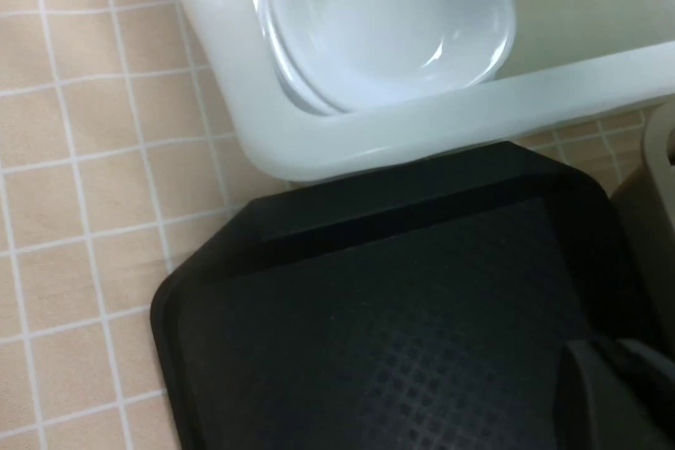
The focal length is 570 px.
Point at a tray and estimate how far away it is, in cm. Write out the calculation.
Position in the image: (390, 313)
Endpoints: (163, 377), (636, 272)
Apparent size = √((636 − 163)² + (377 − 272)²) = 485 px
True size ≈ 30.2 cm
Depth = focal length × true size / apparent size = 570 × 30.2 / 485 = 35.5 cm
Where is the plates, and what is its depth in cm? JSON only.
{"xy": [390, 43], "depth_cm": 33.6}
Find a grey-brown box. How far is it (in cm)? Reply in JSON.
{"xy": [665, 205], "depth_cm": 30.9}
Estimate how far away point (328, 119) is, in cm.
21.9
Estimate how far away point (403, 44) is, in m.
0.338
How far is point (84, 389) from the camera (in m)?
0.307
